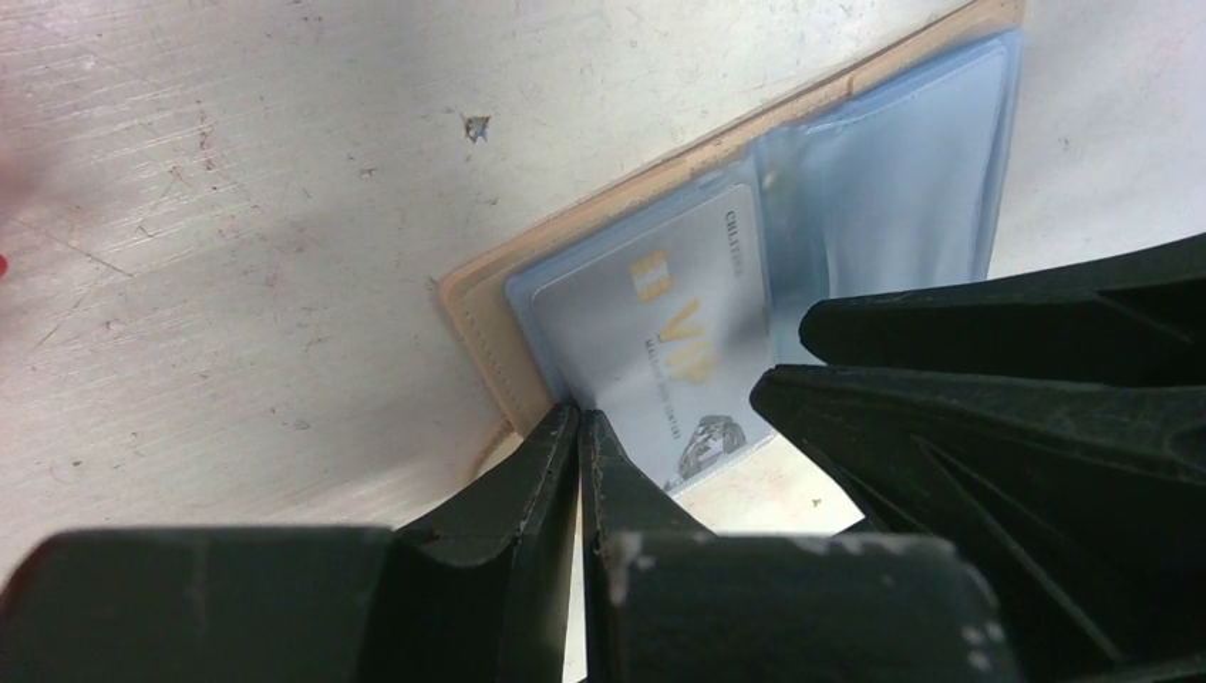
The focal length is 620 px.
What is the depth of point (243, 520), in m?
0.132
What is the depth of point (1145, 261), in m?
0.118
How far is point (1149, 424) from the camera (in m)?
0.091
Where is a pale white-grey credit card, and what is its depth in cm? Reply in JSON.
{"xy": [650, 319], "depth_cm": 14.7}
